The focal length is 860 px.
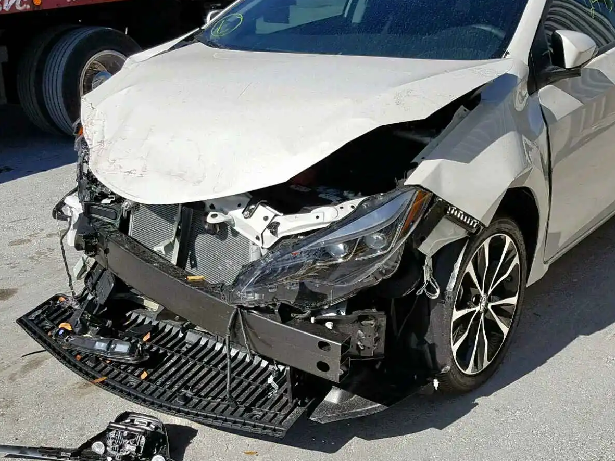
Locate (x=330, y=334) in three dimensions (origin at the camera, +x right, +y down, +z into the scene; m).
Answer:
(0.08, 0.35, 2.87)

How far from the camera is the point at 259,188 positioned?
9.74 feet

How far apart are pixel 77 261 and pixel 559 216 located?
2591mm

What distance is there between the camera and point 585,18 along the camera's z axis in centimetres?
400

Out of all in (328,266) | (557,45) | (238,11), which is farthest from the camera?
(238,11)

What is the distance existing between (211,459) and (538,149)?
1760 millimetres

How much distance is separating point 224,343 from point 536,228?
4.65 feet

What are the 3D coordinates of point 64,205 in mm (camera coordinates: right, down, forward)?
(-1041, -107, 3750)

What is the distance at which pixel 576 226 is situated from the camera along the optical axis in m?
4.00

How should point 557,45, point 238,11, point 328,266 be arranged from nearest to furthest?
1. point 328,266
2. point 557,45
3. point 238,11

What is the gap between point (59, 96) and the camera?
22.9ft

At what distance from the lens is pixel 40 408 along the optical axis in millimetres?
3495

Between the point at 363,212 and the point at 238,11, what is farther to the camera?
the point at 238,11

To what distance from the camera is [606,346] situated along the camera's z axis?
3.89 metres

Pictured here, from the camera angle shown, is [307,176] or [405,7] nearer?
[307,176]

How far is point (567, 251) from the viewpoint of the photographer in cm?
414

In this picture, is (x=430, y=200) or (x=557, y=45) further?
(x=557, y=45)

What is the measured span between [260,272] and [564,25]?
191 cm

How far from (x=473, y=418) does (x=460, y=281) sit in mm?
592

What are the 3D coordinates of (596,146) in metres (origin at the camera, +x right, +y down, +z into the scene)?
(1.36, -0.39, 3.98)

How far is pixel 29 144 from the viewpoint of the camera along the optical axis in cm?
735

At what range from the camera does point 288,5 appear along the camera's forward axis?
445 centimetres

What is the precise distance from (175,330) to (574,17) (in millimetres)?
2289
